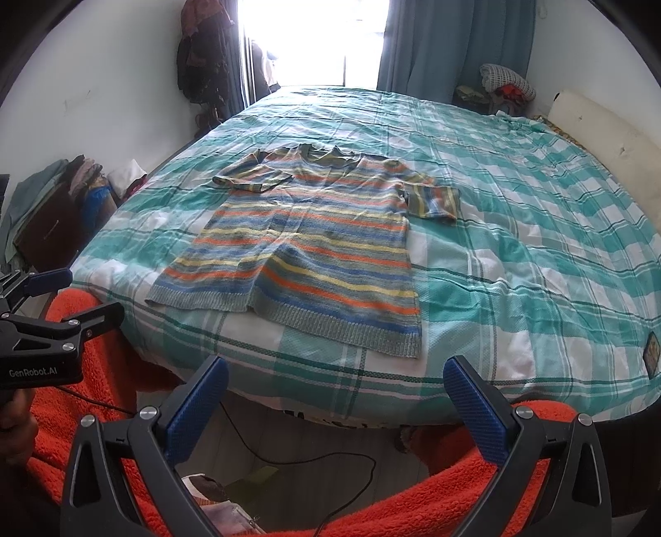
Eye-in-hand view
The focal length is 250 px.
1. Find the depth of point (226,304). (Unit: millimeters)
Around 308 mm
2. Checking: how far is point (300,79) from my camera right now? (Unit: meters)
Around 2.539 m
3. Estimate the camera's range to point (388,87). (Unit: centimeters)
Around 178.8 cm
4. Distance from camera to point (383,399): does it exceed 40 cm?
No
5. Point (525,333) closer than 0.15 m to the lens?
No
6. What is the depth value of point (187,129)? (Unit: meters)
Around 1.867 m
